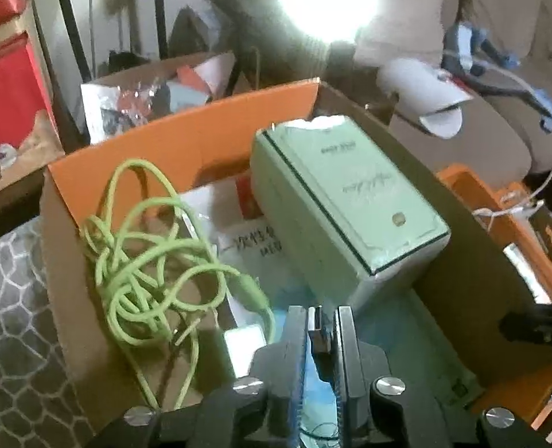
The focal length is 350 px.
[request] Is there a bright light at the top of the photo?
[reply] Yes, there is.
[request] Is the separation between the spot at (524, 31) and the camera under 60 centimetres?
[reply] no
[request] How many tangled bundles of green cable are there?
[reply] There is one tangled bundle of green cable.
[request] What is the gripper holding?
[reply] Nothing
